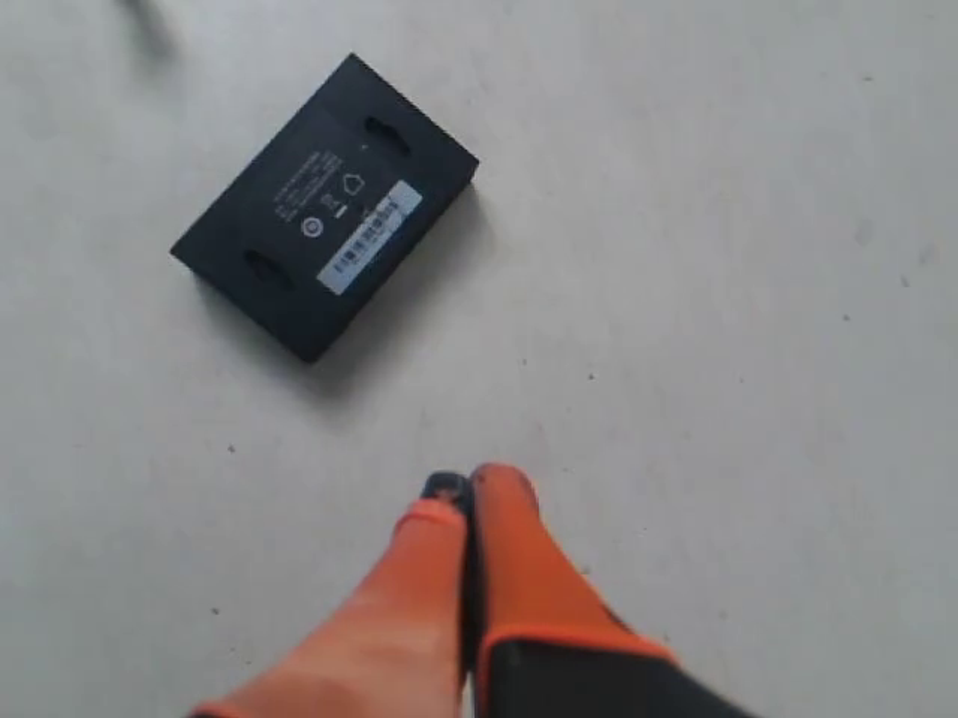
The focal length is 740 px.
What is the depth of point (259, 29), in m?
0.243
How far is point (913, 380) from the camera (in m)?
0.261
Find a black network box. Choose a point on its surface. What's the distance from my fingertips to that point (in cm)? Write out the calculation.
Where the fingertips would meet: at (473, 526), depth ≈ 12.0 cm
Black network box: at (348, 187), depth ≈ 21.9 cm
Forward = object depth - fingertip depth = 21.9 - 12.0 = 9.9 cm
Right of the fingertips ≈ -3.8 cm
Down from the fingertips ≈ -7.4 cm
Distance = √(forward² + right² + down²) = √(9.9² + (-3.8)² + (-7.4)²) = 12.9 cm
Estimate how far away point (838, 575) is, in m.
0.252
